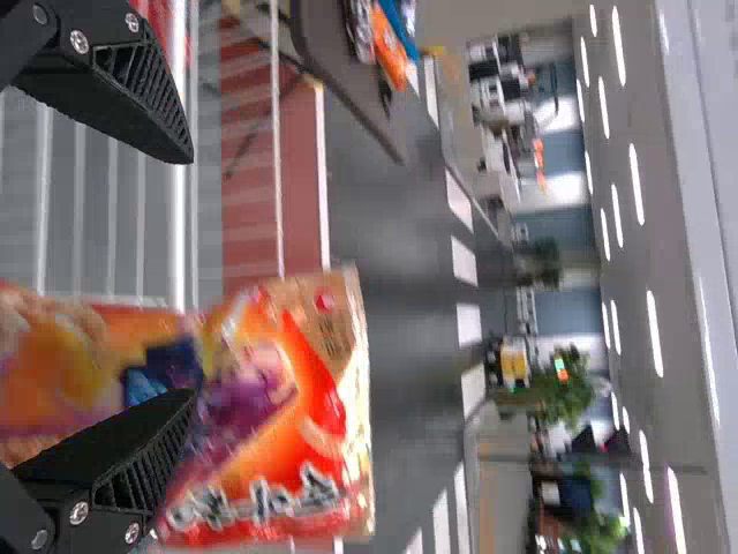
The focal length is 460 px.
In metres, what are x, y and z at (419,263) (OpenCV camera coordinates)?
(0.435, -0.103, 4.419)

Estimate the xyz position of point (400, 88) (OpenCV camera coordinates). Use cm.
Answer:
(8.7, -61.1, 148.5)

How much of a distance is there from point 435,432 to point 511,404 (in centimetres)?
265.7

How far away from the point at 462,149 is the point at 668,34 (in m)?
6.109

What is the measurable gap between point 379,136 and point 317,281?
1240 millimetres

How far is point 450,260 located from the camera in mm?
5491

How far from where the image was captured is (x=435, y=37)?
2.115 metres

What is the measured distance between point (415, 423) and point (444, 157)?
10.873 ft

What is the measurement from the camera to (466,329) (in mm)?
5908

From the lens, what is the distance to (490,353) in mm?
7046

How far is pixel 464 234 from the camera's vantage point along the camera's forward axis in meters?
6.249

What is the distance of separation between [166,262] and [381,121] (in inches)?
45.91

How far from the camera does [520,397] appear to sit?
6.726 m

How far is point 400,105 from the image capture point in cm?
159.2

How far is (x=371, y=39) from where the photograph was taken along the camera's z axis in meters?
1.286

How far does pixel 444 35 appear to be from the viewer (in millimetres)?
2100

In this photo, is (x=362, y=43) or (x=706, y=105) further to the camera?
(x=362, y=43)

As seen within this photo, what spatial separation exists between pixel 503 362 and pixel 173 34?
7.127 metres

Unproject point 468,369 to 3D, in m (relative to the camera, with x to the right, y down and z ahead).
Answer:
(1.213, 1.230, 5.839)
